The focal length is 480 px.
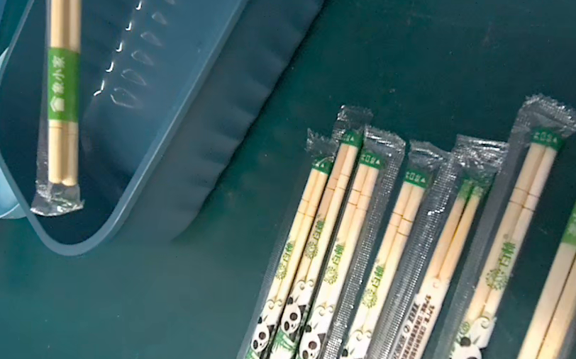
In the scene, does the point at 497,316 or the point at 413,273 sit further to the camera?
the point at 413,273

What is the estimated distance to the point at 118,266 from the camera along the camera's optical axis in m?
0.317

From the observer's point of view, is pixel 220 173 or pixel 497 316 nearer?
pixel 497 316

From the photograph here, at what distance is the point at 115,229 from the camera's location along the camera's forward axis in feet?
0.764

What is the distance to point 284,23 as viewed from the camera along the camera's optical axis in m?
0.246

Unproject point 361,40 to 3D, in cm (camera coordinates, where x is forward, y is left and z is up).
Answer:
(24.9, -3.7, 6.4)

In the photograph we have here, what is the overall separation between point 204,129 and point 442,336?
5.74 inches

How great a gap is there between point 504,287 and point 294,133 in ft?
0.413

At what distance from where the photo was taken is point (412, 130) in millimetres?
225

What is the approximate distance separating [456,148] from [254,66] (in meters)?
0.105

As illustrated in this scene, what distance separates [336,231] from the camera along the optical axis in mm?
236

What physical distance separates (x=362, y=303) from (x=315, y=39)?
133mm

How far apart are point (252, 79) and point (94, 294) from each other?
0.600 feet

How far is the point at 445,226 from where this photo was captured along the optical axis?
207 millimetres

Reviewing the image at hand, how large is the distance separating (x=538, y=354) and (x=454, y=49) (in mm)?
125

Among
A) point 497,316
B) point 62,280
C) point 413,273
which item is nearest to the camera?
point 497,316

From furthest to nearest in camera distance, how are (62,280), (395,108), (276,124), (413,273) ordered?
(62,280) → (276,124) → (395,108) → (413,273)

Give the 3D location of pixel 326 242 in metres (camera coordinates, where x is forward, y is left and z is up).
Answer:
(0.236, -0.019, -0.030)

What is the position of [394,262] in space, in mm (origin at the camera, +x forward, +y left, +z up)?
(215, -48, -36)

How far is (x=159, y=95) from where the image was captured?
12.72 inches

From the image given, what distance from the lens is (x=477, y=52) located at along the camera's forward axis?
0.216m

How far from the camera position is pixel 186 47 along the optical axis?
31.9 cm

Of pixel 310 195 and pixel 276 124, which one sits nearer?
pixel 310 195
